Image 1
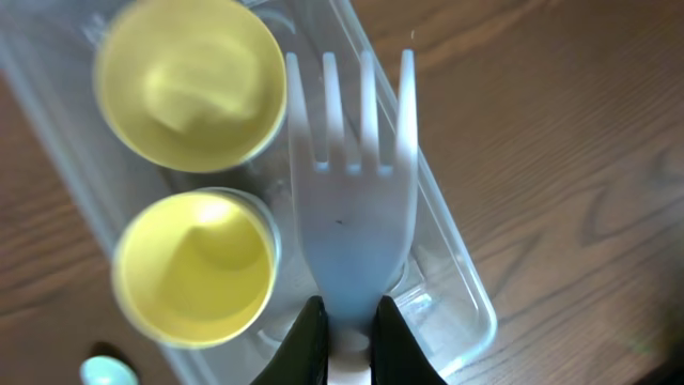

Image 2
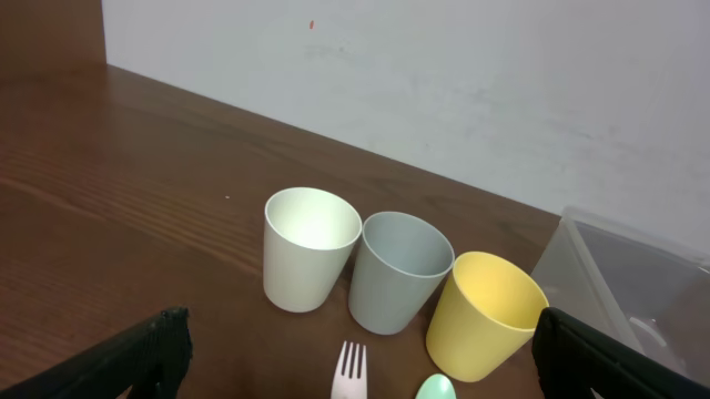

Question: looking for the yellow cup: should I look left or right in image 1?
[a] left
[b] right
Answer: a

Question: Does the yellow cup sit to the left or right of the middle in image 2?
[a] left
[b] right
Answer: b

